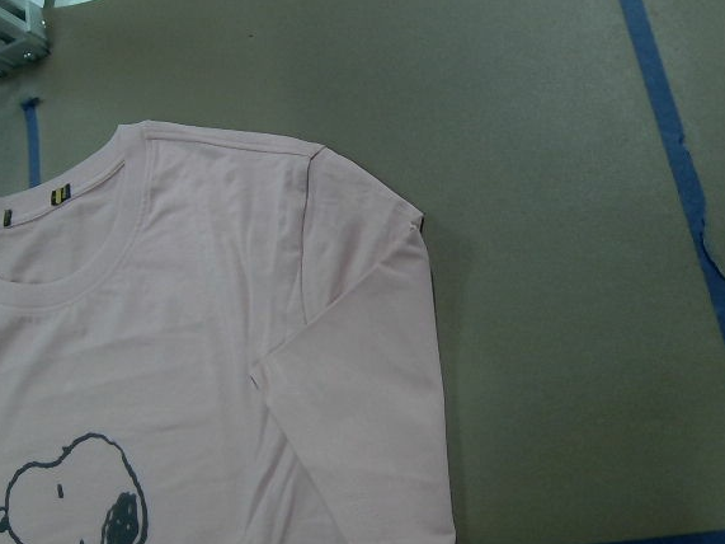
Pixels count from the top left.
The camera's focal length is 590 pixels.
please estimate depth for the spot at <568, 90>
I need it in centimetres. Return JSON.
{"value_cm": 29.8}
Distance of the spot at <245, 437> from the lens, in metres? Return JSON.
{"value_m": 0.333}
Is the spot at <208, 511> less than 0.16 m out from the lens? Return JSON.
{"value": false}
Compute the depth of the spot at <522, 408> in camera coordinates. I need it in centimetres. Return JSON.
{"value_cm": 28.3}
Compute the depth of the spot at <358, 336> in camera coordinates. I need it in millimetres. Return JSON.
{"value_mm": 315}
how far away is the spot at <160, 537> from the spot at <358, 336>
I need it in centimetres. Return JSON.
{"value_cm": 16.5}
